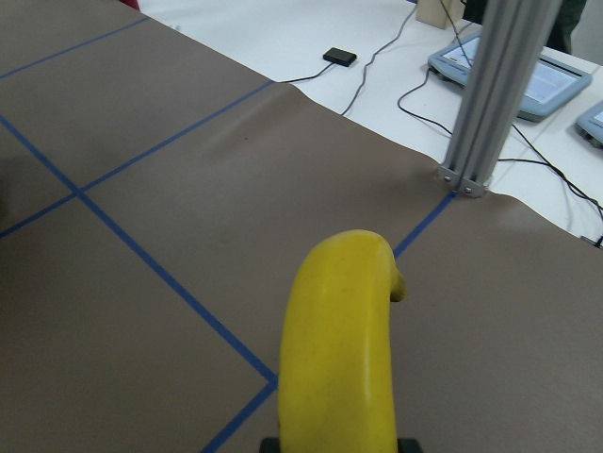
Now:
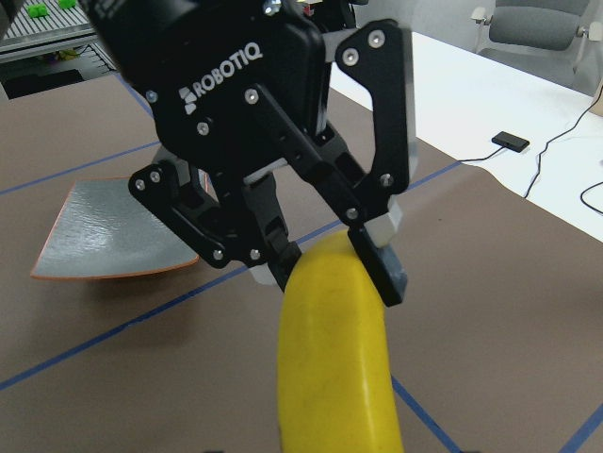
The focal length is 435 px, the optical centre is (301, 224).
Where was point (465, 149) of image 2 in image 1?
[297, 69]
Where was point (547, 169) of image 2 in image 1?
[372, 80]
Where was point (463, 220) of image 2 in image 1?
[267, 137]
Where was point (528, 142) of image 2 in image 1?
[355, 56]
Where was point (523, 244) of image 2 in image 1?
[319, 152]
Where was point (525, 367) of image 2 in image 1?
[303, 260]
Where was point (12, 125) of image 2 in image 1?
out of view
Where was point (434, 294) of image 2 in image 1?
[231, 210]
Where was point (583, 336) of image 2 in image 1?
[358, 225]
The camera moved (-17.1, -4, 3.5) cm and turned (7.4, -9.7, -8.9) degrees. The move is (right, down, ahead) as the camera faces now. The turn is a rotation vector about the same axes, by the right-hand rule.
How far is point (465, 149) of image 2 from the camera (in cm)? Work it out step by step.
Match in image 1: (297, 69)
Lens distortion: small
Without the rotation = (297, 69) rotated by (-7.4, 9.7, 8.9) degrees = (389, 135)
Shift in x = 389 - 465 = -76 px
Pixels from centre = 389 - 301 = 88 px
Depth = (focal length * move right - pixels from centre * move ahead) / shift = (435 * (-17.1) - 88 * 3.5) / (-76) = (-7438.5 - 308) / (-76) = -7746.5 / (-76) = 101.9 cm
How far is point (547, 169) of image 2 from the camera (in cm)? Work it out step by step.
Match in image 1: (372, 80)
Lens distortion: small
Without the rotation = (372, 80) rotated by (-7.4, 9.7, 8.9) degrees = (464, 153)
Shift in x = 464 - 547 = -83 px
Pixels from centre = 464 - 301 = 163 px
Depth = (focal length * move right - pixels from centre * move ahead) / shift = (435 * (-17.1) - 163 * 3.5) / (-83) = (-7438.5 - 570.5) / (-83) = -8009 / (-83) = 96.5 cm
